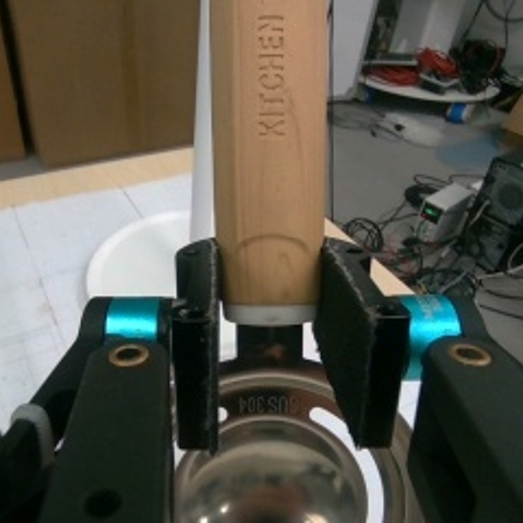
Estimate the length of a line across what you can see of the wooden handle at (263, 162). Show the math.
Real size ≈ 2.4 cm
Opposite edges: (214, 162), (325, 162)
Apparent size = 325 − 214 = 111 px
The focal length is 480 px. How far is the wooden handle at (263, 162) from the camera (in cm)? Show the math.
Depth = focal length × real size ÷ apparent size = 480 × 2.4 ÷ 111 = 10.4 cm
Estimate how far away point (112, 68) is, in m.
1.772
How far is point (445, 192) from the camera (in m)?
1.653
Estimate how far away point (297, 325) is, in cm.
10.7
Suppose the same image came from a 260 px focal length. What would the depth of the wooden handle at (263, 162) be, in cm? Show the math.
Depth = focal length × real size ÷ apparent size = 260 × 2.4 ÷ 111 = 5.6 cm
